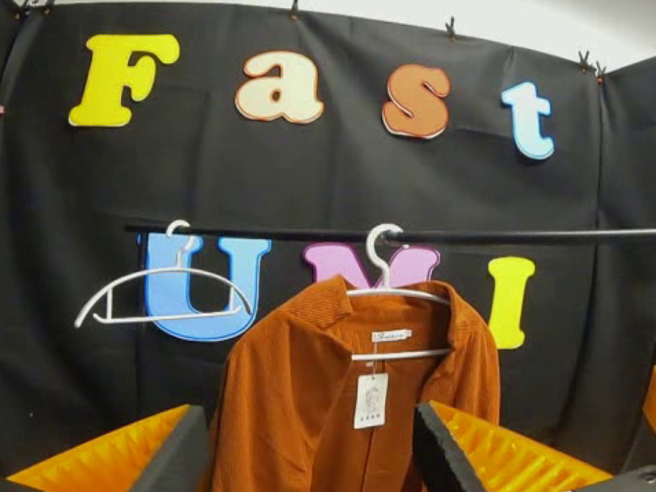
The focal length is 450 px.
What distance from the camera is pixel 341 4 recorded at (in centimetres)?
118.0

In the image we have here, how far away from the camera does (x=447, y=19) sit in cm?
124.0

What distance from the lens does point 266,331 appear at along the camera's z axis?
20.67 inches

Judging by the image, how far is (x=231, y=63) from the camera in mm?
1080

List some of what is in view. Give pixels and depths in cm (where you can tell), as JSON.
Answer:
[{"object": "rail", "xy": [532, 237]}, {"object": "bare hanger", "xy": [164, 293]}, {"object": "jacket", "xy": [333, 447], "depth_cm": 59.6}]

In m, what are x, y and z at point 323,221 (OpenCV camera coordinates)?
(-0.010, -0.069, 1.116)

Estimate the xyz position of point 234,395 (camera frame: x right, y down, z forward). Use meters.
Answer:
(-0.112, 0.209, 0.503)

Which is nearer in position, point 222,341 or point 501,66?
point 222,341

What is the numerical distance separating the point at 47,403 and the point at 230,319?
622 millimetres

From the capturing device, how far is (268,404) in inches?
20.47

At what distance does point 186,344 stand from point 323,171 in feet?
2.001

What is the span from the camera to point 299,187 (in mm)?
1107

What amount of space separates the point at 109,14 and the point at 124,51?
18.2 cm

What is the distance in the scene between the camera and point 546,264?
45.89 inches

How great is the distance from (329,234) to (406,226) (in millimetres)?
576

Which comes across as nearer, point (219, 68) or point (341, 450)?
point (341, 450)

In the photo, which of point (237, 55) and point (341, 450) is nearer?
point (341, 450)

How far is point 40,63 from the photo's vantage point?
96.5 centimetres
